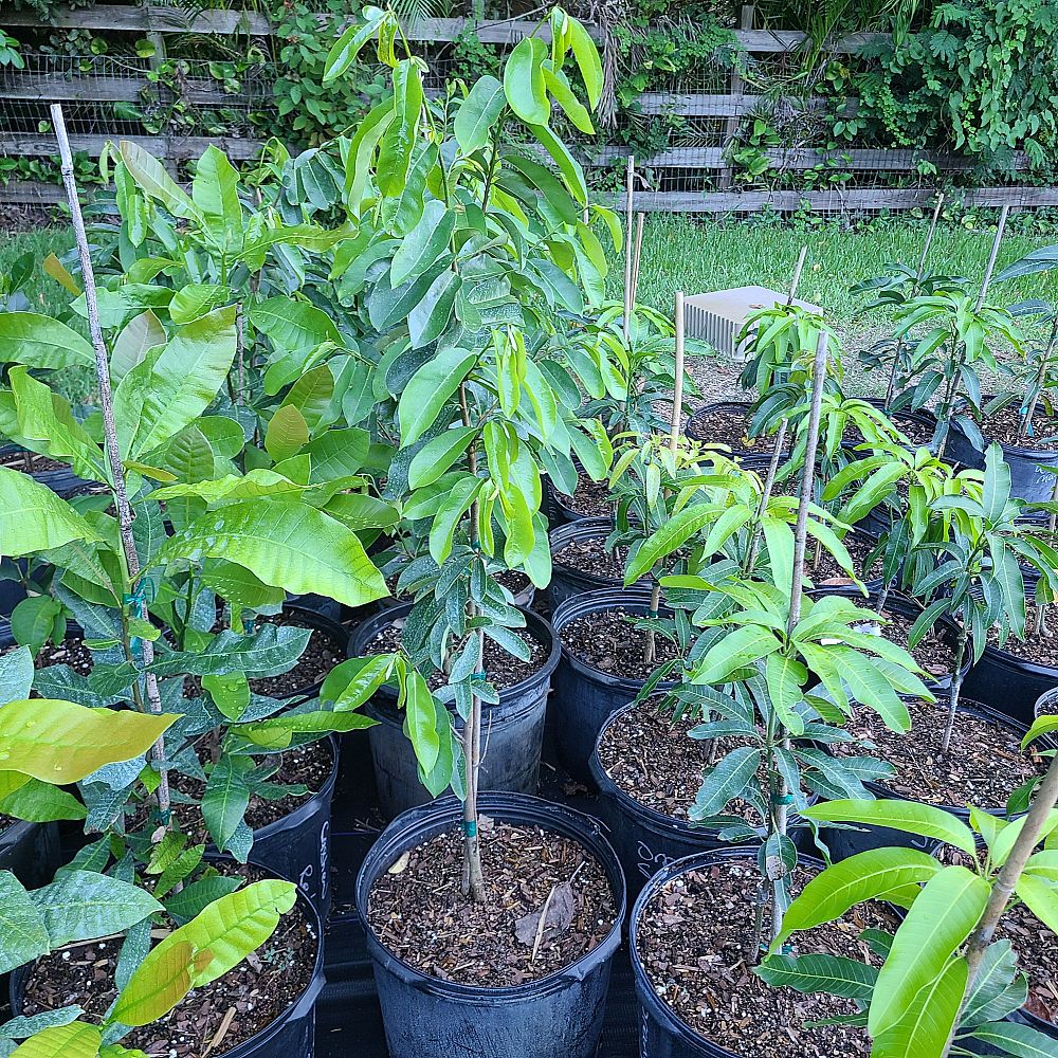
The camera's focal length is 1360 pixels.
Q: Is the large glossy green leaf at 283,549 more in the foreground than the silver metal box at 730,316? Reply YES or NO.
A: YES.
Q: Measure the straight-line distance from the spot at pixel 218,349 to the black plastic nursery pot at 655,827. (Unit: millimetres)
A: Approximately 833mm.
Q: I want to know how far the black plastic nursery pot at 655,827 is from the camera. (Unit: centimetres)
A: Approximately 173.9cm.
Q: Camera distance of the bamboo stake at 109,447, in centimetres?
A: Approximately 130.6cm.
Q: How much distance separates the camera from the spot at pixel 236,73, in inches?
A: Approximately 197.9in.
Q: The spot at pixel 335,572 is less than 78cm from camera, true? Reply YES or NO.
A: NO.
